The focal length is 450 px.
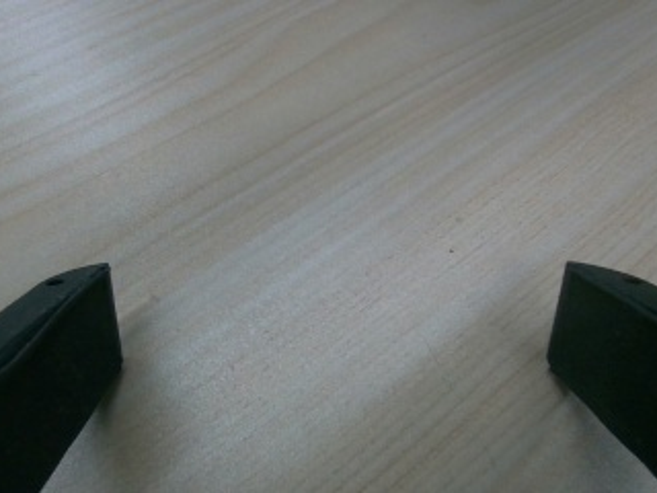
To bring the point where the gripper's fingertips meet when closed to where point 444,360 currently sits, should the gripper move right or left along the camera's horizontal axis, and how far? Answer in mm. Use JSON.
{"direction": "right", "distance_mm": 27}

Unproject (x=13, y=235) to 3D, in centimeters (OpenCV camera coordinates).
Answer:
(-8.9, -0.3, 11.9)

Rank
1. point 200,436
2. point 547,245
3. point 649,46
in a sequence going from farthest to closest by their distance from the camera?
point 649,46, point 547,245, point 200,436

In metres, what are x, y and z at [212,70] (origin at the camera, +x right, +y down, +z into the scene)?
(-0.040, -0.060, 0.150)

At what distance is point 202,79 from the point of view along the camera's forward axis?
0.148m

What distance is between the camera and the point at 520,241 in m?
0.128

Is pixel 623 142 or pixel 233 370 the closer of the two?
pixel 233 370

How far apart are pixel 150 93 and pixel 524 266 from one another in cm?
12.7

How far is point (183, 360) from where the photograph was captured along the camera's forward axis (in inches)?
4.22

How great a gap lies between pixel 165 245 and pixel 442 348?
7.8 cm

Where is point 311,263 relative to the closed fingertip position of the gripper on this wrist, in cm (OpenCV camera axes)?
(-0.7, -0.3, 0.7)

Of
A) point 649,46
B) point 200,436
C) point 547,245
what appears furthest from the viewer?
point 649,46

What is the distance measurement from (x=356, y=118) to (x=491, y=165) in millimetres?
44

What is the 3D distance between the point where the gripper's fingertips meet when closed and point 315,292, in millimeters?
8

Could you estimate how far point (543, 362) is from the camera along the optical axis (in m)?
0.112

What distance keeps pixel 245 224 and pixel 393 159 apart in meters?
0.050

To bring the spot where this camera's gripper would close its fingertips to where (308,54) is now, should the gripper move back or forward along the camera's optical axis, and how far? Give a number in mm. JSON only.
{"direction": "forward", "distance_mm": 43}

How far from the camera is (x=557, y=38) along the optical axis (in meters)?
0.169

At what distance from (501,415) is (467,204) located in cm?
5.8

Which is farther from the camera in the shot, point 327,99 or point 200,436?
point 327,99

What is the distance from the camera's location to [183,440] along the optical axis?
0.099m

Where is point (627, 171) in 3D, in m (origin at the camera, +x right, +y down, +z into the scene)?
(0.088, -0.022, 0.137)

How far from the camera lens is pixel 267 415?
10.3cm

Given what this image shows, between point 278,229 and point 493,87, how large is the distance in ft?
0.298

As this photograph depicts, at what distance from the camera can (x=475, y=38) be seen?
0.545ft

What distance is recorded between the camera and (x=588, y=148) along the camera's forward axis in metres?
0.145
